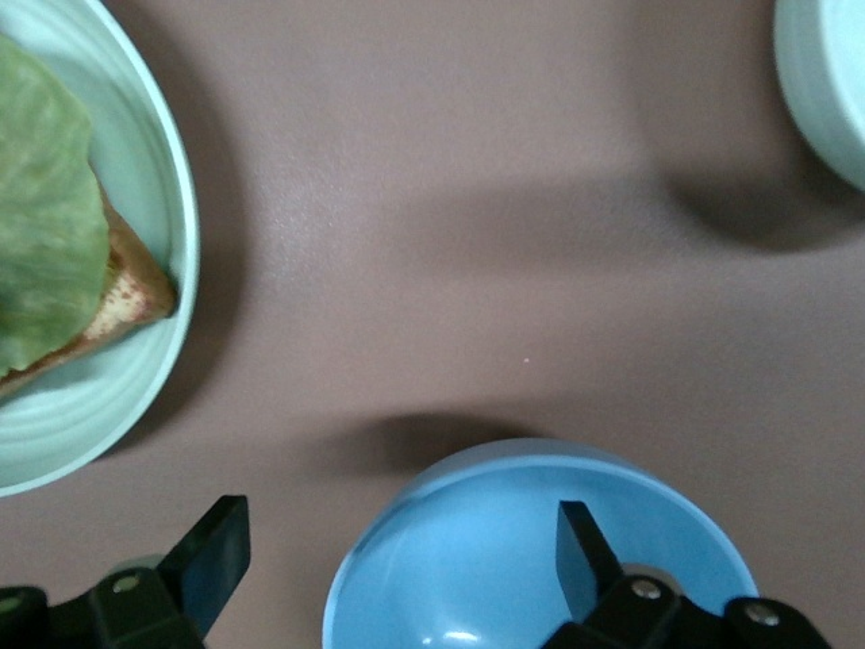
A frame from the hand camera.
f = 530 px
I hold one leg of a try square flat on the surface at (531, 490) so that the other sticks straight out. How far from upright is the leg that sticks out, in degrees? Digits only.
11
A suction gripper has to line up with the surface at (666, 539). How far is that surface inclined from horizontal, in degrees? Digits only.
57
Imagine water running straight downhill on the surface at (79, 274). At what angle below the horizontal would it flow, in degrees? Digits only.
28
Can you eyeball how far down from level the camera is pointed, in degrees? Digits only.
79
